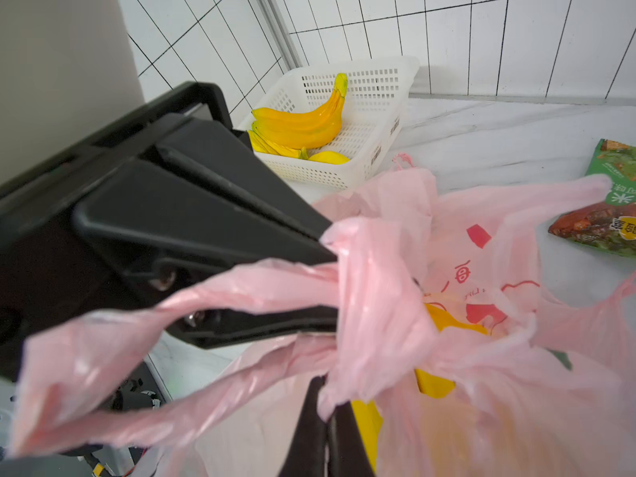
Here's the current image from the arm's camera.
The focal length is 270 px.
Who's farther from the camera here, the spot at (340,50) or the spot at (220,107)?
The spot at (340,50) is the more distant one.

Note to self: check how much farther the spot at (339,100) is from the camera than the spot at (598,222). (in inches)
That's about 11.4 inches.

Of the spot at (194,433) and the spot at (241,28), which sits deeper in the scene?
I think the spot at (241,28).

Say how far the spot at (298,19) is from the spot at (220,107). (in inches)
roughly 28.1 inches

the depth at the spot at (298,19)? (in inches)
About 26.1 inches from the camera.

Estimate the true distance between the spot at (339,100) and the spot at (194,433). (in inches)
23.9 inches or so.

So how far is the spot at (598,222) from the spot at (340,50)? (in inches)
Just about 24.0 inches.

